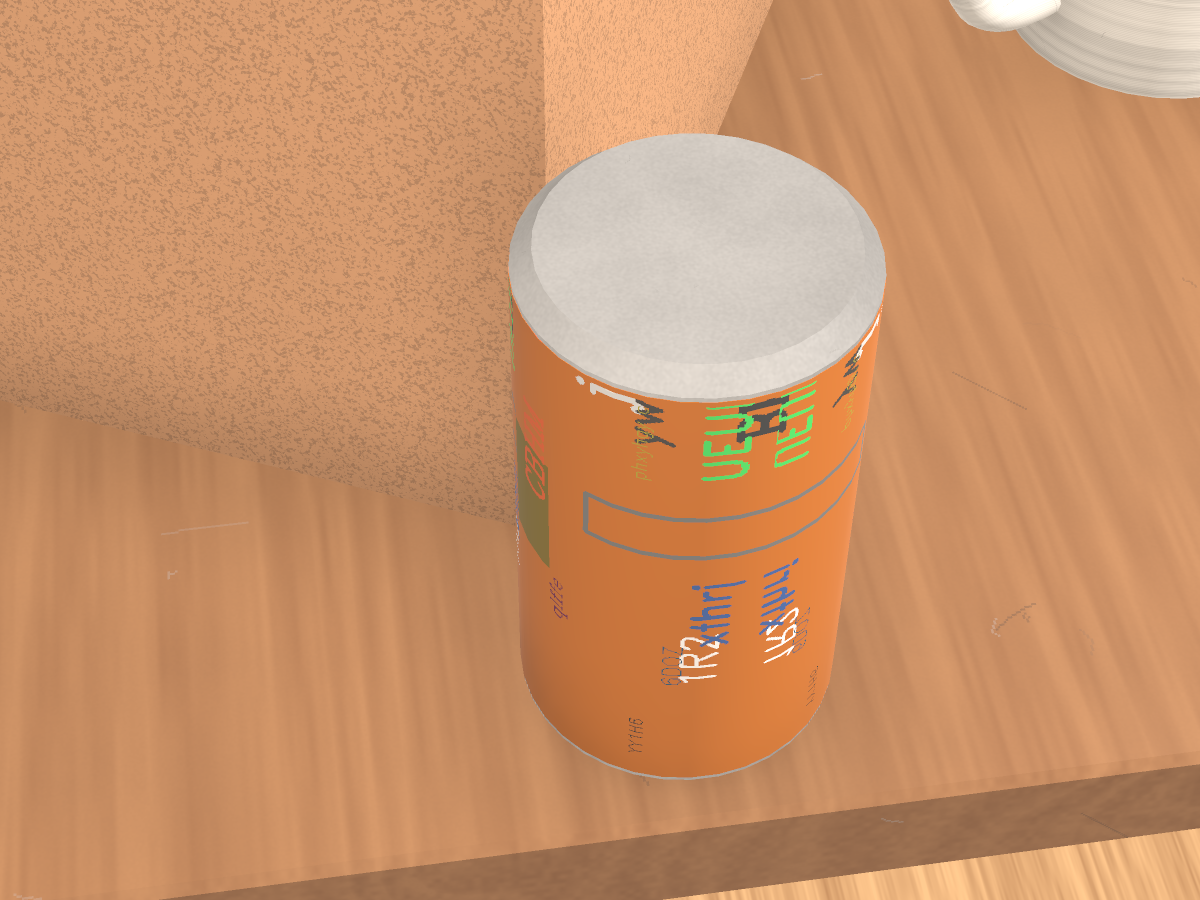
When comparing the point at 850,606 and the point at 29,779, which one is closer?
the point at 29,779

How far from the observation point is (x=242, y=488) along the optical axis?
20.43 inches

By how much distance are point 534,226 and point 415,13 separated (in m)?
0.047

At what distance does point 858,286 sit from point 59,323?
0.665 feet

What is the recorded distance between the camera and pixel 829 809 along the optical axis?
1.527 feet

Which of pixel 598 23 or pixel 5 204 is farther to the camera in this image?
pixel 5 204

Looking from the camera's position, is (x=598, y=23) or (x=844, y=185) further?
(x=844, y=185)

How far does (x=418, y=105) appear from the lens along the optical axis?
1.402 feet

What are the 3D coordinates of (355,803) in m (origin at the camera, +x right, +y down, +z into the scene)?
(-0.050, 0.072, 0.464)

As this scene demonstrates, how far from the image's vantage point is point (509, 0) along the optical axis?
402 mm

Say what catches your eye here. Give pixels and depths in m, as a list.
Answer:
- can [687,445]: 0.387 m

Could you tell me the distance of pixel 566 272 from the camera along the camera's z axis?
39.1 cm

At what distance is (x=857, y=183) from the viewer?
0.588 meters

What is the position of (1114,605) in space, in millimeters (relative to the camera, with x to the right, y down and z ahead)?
(112, 34, 499)

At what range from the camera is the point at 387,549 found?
1.665 feet

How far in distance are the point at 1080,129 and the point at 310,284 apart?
0.764 feet

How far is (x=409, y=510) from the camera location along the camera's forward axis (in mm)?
515

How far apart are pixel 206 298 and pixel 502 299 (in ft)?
0.229
